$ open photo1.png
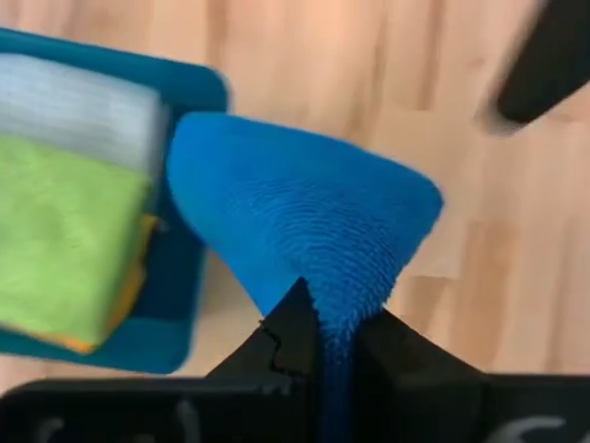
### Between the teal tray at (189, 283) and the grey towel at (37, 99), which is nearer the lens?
grey towel

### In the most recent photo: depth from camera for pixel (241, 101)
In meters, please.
0.299

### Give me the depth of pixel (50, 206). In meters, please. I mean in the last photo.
0.229

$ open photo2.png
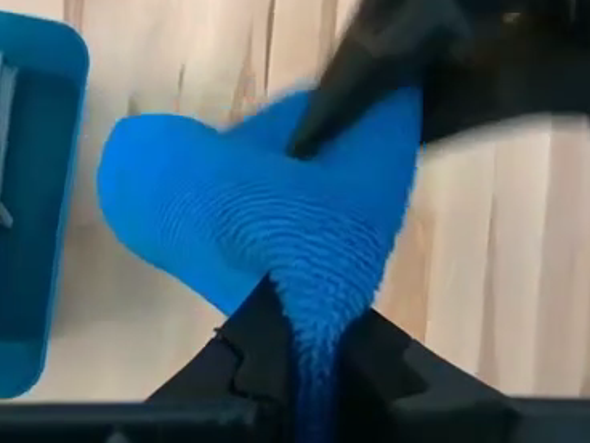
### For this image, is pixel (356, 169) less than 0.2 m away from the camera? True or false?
true

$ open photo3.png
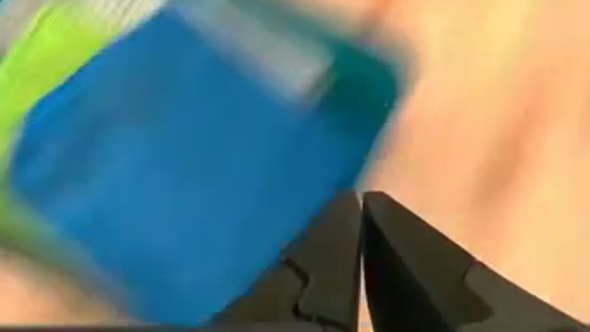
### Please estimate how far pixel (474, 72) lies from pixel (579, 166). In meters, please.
0.084

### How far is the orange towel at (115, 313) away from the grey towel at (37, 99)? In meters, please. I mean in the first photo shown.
0.145

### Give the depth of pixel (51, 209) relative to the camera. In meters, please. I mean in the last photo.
0.256

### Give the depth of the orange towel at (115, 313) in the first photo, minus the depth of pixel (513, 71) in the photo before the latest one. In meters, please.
0.122

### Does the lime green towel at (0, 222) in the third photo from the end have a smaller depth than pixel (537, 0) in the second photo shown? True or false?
false

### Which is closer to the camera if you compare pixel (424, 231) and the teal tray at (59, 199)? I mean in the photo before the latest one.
teal tray at (59, 199)

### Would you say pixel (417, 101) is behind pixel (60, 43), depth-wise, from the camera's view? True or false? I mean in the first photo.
true

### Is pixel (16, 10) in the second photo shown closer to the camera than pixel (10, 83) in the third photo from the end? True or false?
false

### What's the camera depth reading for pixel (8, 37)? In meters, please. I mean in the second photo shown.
0.257

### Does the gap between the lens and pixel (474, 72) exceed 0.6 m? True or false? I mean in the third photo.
false

